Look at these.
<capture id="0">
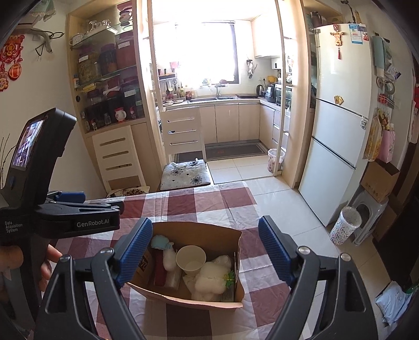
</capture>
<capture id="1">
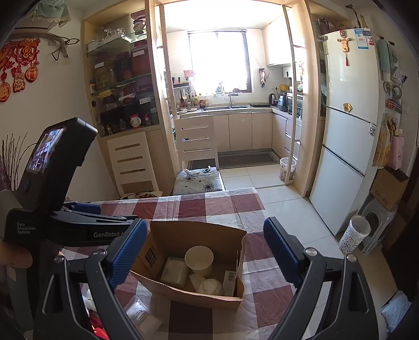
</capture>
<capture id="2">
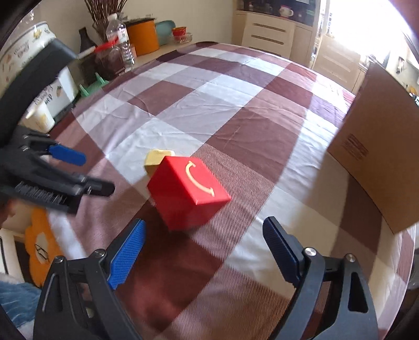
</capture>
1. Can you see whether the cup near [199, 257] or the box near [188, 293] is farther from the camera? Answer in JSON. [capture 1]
{"answer": "cup"}
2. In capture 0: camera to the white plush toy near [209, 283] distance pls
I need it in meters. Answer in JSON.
{"answer_m": 0.26}
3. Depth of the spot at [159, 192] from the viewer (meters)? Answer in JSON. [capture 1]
{"answer_m": 1.27}
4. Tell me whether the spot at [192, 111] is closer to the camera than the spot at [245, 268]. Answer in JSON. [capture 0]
{"answer": false}
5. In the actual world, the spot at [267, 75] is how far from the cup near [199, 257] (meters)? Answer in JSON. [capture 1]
{"answer_m": 3.15}
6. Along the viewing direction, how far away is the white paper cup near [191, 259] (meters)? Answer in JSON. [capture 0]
{"answer_m": 0.35}
